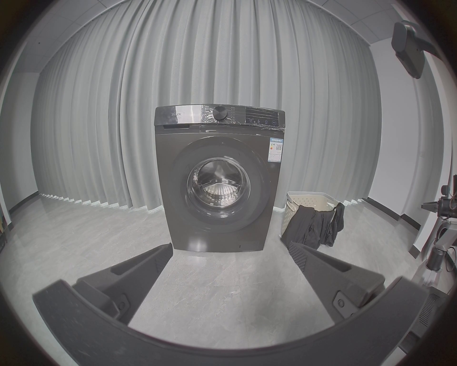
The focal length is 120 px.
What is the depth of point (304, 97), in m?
0.951
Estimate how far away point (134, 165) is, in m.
1.041
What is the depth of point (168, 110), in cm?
46.3
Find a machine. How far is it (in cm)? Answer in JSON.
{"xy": [219, 155], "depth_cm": 51.6}
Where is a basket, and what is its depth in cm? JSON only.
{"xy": [321, 201], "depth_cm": 87.8}
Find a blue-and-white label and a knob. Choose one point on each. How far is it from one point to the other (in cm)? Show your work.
Blue-and-white label: at (275, 150), depth ≈ 54.2 cm
Knob: at (219, 112), depth ≈ 46.7 cm
Gap across the image ≈ 28.8 cm
Depth gap = 54.2 − 46.7 = 7.5 cm
Distance = √(gap across the image² + depth gap²) = √(28.8² + 7.5²) = 29.8 cm
